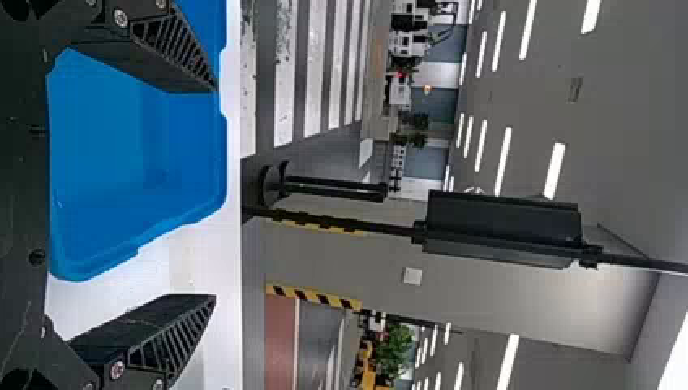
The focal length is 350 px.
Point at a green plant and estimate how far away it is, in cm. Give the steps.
Pixel: (393, 348)
Edge pixels: (377, 349), (406, 355)
Size in pixels = √((406 − 377)² + (355 − 349)²) = 30 px
True size ≈ 84.8 cm
Distance = focal length × true size ÷ size in pixels = 350 × 84.8 ÷ 30 = 989.3 cm
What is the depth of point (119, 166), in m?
0.384
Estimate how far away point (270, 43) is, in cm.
241.4
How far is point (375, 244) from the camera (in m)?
2.588
